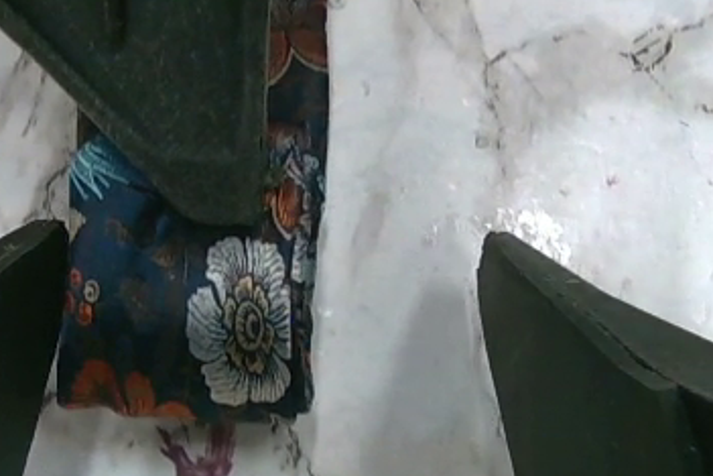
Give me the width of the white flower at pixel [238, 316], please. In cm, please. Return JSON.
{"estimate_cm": 1.6}

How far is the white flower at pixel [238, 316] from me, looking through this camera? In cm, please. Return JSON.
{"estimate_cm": 12.5}

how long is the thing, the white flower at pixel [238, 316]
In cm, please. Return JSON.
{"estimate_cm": 2.6}

